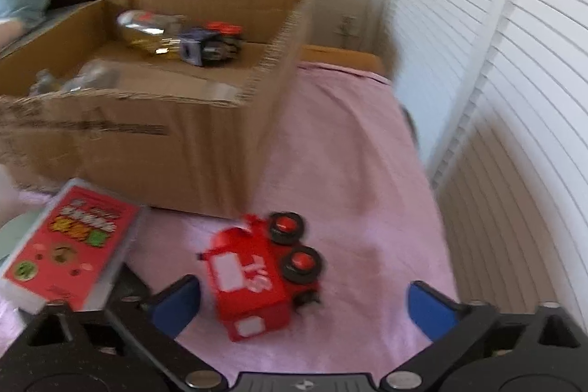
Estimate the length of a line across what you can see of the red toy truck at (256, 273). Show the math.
True size: about 4.3 cm
Opposite edges: (211, 287), (319, 254)
Size in the image = sqrt((319 - 211)^2 + (287 - 254)^2) = 113 px
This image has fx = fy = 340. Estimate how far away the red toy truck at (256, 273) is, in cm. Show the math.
Distance from the camera = focal length * true size / size in the image = 340 * 4.3 / 113 = 12.9 cm
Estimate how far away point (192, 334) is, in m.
0.14
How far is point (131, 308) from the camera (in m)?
0.08
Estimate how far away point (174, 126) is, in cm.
13.6
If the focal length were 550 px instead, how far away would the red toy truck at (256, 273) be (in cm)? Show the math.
Distance from the camera = focal length * true size / size in the image = 550 * 4.3 / 113 = 20.9 cm
